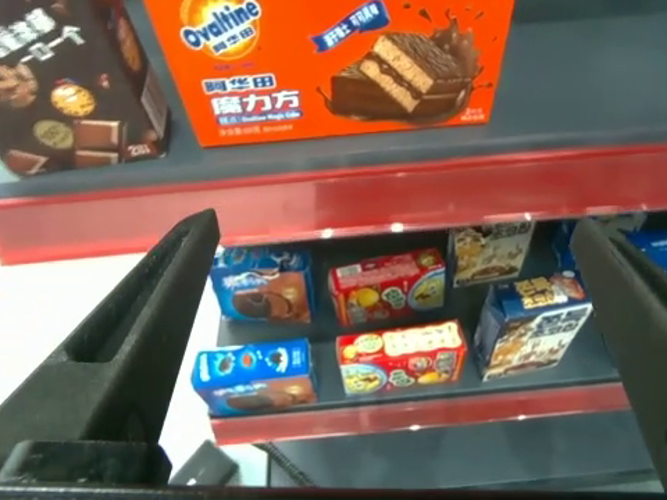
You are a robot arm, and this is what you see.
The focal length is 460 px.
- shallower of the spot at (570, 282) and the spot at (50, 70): The spot at (50, 70).
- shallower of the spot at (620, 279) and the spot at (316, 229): The spot at (620, 279).
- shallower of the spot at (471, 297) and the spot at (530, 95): The spot at (530, 95).
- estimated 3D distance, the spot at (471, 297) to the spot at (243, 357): 11.0 inches.
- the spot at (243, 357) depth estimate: 19.1 inches.
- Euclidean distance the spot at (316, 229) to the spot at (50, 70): 5.3 inches.
